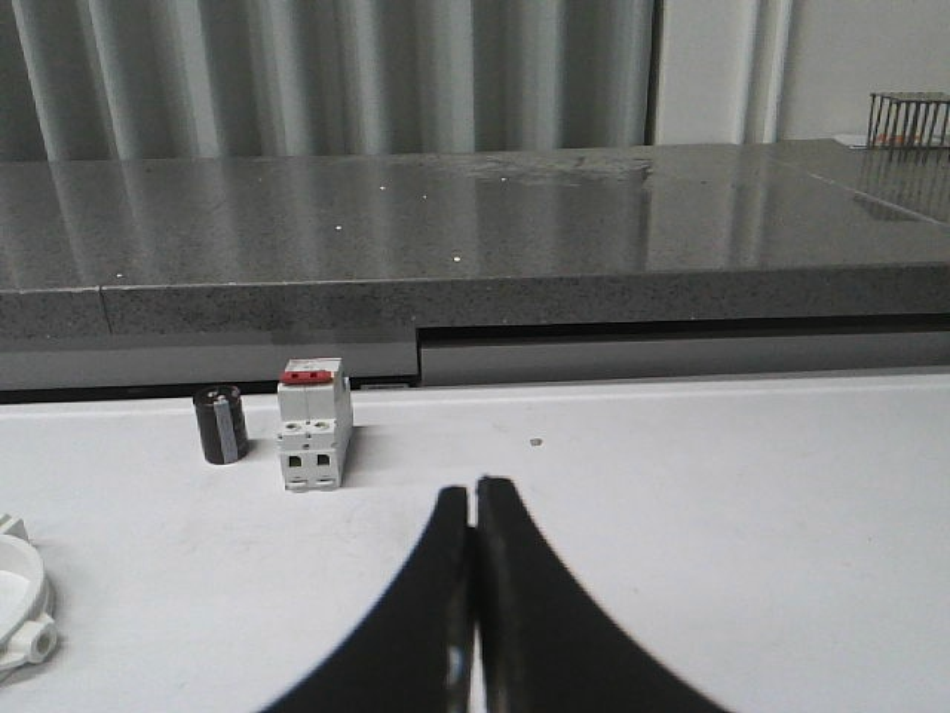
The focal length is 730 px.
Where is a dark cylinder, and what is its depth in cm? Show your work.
Location: (218, 412)
Endpoints: (215, 387), (227, 463)
Apparent span = √((227 − 215)² + (463 − 387)²) = 77 px
Real span ≈ 5.1 cm
Depth = focal length × real span ÷ apparent span = 730 × 5.1 ÷ 77 = 48.4 cm
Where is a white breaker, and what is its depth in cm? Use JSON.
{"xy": [315, 401], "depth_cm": 45.0}
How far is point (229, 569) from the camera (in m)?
0.400
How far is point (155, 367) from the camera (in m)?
0.576
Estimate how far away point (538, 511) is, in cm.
43.7
